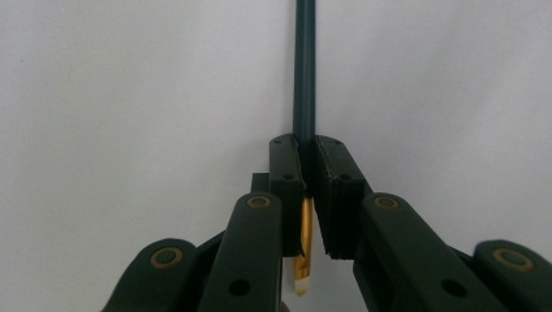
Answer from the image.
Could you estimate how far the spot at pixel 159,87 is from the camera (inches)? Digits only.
4.2
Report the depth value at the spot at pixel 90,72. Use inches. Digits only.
4.2
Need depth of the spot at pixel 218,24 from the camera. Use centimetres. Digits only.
10.3
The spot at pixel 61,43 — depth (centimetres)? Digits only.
10.5
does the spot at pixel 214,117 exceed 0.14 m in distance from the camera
nope
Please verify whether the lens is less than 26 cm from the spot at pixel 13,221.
yep
